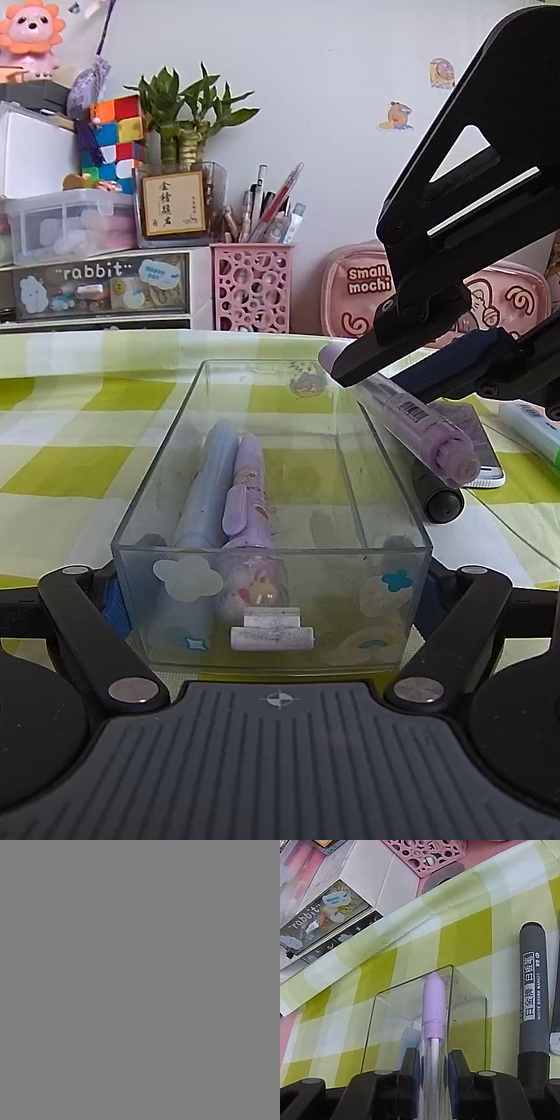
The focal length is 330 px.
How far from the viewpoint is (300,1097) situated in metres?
0.079

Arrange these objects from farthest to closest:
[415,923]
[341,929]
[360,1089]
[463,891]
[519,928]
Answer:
1. [341,929]
2. [415,923]
3. [463,891]
4. [519,928]
5. [360,1089]

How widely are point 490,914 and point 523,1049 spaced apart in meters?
0.137

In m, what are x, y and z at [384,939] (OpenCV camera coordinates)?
(-0.035, -0.039, 0.320)

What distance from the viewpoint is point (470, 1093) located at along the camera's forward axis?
0.096m

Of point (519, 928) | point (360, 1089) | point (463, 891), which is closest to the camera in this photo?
point (360, 1089)

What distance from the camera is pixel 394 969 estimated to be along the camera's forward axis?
32.2 cm

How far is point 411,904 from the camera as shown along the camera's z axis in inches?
11.58

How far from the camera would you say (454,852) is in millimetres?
344

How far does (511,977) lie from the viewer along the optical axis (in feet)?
0.730

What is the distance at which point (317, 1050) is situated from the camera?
13.53 inches

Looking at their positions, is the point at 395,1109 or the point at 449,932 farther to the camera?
the point at 449,932

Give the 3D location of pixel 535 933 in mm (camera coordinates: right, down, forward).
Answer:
(76, -31, 208)

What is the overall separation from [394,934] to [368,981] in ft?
0.200

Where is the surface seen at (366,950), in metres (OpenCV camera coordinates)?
(-0.053, -0.029, 0.328)

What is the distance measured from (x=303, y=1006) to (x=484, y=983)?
27.7cm

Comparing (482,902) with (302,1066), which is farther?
(302,1066)

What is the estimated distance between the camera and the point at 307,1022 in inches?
15.48

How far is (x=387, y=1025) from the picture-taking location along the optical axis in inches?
11.17

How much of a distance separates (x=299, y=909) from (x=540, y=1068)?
0.930 ft

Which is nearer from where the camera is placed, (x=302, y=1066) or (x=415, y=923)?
(x=415, y=923)

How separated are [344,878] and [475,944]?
0.133 metres

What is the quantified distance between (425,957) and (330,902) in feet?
0.358
